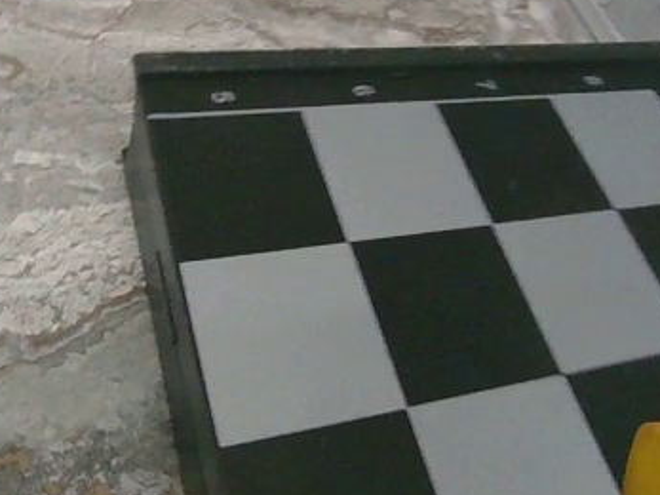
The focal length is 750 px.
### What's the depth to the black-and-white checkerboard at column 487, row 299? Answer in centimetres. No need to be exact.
18 cm

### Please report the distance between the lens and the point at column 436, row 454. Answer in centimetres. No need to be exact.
15 cm

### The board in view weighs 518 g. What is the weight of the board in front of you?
The board weighs 518 g.

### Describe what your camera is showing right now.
A board with dark and pale grey squares and a raised dark rim lies at an angle on a mottled, stone-patterned surface. Small pale characters run along its top edge. Part of a smooth yellow object pokes in at the lower right.

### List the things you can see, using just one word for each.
Board, surface, characters, yellow-object

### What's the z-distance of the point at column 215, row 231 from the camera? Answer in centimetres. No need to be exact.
17 cm

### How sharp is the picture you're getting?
Slightly soft and grainy

